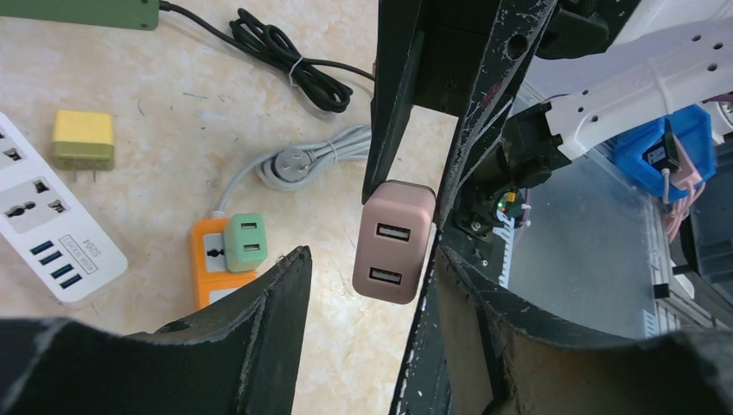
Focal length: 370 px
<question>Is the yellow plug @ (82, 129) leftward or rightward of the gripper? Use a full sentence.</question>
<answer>To center on the yellow plug @ (82, 129), the arm must translate left.</answer>
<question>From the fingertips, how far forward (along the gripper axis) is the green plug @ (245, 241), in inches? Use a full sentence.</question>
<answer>Measured along the approach axis, the fingertips are short of the green plug @ (245, 241) by 3.4 in.</answer>
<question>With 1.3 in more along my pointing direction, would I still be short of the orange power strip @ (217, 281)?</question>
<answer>yes</answer>
